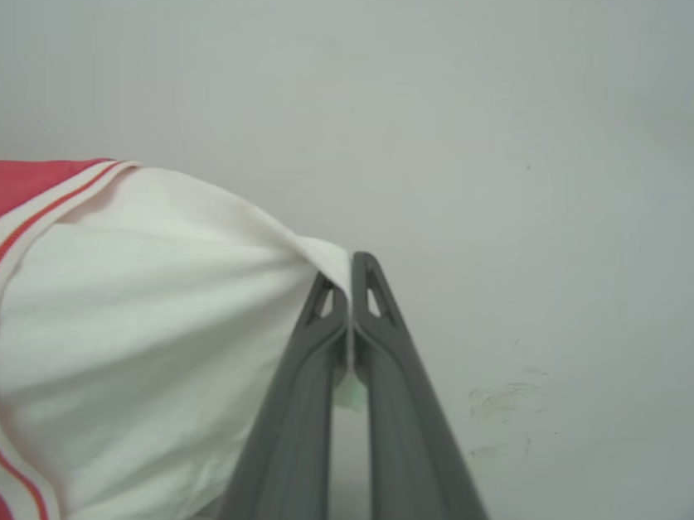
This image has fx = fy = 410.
<question>What's the camera depth reading for the point at [339, 74], in meters? Round it.</question>
<answer>0.34</answer>
<question>For this image, is the point at [444, 387] less than 0.7 m away from the camera?</question>
<answer>yes</answer>
<question>what depth is the point at [418, 234] at
(Unit: meters) Round it.</question>
<answer>0.41</answer>
<question>How far into the scene is the point at [671, 102], counting from the camera, in meters? Round it.</question>
<answer>0.37</answer>
<question>Calculate the distance from the point at [671, 102] to the point at [418, 234]. (Unit: meters) Round it.</question>
<answer>0.27</answer>
<question>Give the depth of the point at [283, 199] relative to the camera. (Unit: meters) Round it.</question>
<answer>0.38</answer>
<question>Find the distance between the point at [647, 443] and the camera. (Unit: meters) Round it.</question>
<answer>0.57</answer>
<question>dist the point at [647, 443] to the point at [616, 434], in meters? Round it.</question>
<answer>0.06</answer>
